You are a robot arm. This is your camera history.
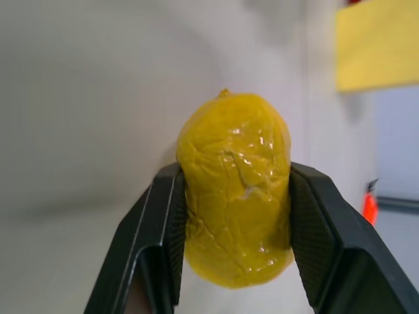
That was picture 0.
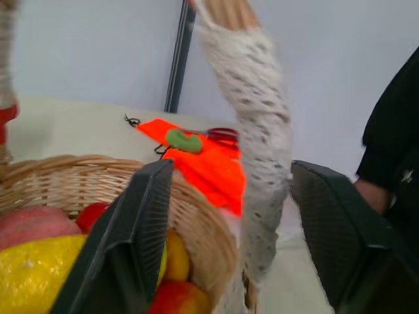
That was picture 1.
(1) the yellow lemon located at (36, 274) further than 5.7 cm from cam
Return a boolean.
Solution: True
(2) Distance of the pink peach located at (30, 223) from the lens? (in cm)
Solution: 20.3
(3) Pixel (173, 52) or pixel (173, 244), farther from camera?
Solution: pixel (173, 52)
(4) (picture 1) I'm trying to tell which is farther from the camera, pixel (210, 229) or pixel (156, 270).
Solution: pixel (210, 229)
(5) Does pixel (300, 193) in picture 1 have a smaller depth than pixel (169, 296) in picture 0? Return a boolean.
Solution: False
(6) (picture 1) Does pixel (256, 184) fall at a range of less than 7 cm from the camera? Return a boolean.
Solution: False
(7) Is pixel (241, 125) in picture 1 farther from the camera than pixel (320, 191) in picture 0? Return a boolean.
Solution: True
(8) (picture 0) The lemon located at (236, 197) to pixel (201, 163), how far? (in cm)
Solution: 1.4
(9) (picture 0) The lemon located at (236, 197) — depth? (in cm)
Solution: 7.6
